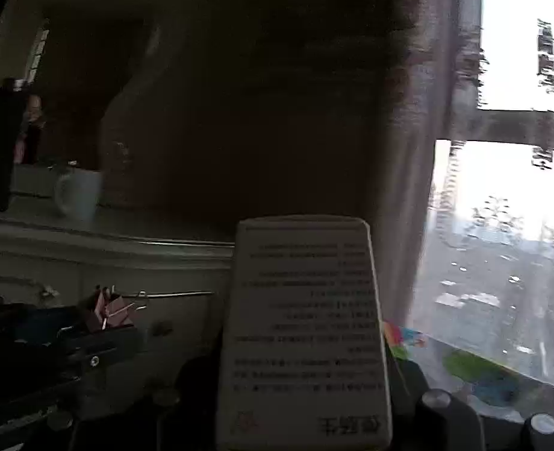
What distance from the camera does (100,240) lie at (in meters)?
0.50

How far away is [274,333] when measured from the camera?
0.08 m

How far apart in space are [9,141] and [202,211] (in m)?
0.54

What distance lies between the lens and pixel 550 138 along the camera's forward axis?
57.3 centimetres

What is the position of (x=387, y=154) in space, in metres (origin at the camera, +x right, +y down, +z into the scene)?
(0.188, -0.123, 0.606)

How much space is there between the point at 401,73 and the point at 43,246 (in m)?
0.65

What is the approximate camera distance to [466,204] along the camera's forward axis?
0.75m

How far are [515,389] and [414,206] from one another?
1.343 feet

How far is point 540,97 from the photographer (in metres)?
0.59

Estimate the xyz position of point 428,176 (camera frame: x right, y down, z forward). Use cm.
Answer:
(29.7, -9.8, 68.3)

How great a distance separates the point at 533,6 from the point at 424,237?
0.61 m

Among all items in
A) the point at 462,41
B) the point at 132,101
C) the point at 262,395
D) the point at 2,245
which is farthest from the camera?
the point at 132,101

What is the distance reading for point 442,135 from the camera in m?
0.75

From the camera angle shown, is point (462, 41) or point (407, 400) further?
point (462, 41)

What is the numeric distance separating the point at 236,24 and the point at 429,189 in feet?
2.43

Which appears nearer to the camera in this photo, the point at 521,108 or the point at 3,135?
the point at 3,135

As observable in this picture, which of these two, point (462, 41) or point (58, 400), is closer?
point (58, 400)

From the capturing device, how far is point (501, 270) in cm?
65.6

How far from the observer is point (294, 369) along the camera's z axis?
0.255 ft

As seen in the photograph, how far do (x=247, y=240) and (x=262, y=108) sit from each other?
78.2 centimetres

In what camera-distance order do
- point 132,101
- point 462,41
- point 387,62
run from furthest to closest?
point 132,101, point 462,41, point 387,62

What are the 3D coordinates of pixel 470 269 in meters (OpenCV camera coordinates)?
(0.414, 0.093, 0.714)

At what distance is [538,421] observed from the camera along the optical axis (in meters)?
0.06
